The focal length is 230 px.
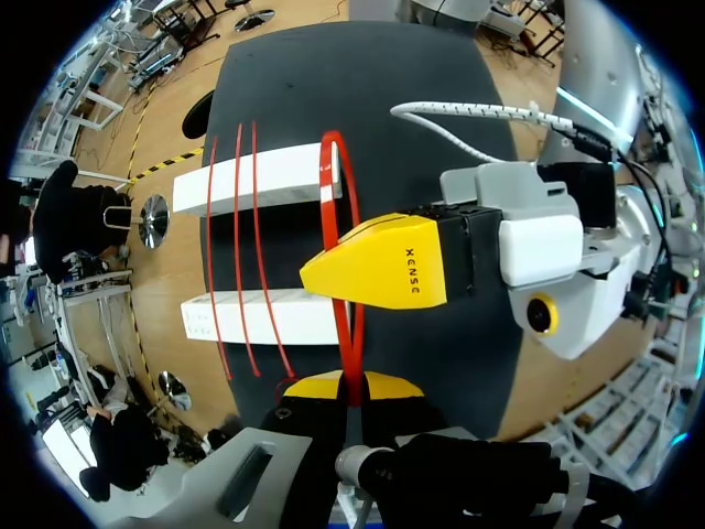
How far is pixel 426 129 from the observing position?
0.382 meters

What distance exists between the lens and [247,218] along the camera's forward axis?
397mm

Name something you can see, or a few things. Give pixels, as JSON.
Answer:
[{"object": "red strap", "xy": [328, 209]}]

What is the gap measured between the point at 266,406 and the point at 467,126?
75.7 cm

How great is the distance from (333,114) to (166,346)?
1.828 metres

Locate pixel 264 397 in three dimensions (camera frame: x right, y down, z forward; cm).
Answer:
(-20.7, 27.7, 43.8)

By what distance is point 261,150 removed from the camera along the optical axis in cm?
38.1

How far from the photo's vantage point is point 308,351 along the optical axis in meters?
0.428

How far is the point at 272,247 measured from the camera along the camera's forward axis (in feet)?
1.326

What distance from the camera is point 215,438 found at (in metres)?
1.049

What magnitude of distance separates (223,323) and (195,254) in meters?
1.173

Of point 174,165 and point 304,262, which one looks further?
point 174,165

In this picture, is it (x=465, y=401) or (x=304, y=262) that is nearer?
(x=304, y=262)

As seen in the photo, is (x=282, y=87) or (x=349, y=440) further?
(x=349, y=440)

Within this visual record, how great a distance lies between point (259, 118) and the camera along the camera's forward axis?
0.372 metres

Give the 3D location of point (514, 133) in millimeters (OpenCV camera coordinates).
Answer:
(1087, -962, 1127)

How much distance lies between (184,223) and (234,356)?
1189 millimetres

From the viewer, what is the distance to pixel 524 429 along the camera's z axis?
54.52 inches
